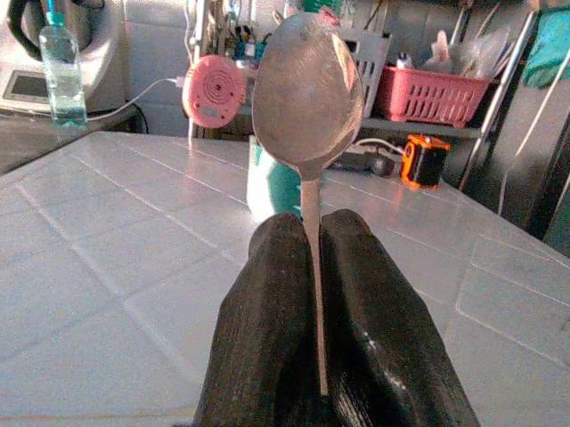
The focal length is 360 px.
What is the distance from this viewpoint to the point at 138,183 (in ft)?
1.769

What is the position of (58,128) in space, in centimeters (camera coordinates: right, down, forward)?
(-51.1, -18.1, 81.3)

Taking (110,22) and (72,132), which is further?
(110,22)

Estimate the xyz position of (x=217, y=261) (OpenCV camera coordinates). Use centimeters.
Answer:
(-6.5, 5.2, 35.3)

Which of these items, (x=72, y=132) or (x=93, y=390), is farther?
(x=72, y=132)

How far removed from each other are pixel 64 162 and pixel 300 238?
0.651 meters

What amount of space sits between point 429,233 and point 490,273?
10.0 centimetres

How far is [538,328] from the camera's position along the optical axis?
0.313 m

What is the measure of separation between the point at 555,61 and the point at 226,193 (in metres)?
0.758

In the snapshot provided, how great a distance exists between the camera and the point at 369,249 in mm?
75

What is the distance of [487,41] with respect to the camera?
35.46 inches

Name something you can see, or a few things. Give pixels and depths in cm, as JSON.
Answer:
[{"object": "metal spoon", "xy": [307, 94], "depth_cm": 12.6}]

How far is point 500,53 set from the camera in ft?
2.893

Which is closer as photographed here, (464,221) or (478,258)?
(478,258)

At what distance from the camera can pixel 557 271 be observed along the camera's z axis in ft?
1.396

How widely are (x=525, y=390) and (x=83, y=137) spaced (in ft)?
2.790

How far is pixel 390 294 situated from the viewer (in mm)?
65

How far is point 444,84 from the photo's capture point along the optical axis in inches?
34.13
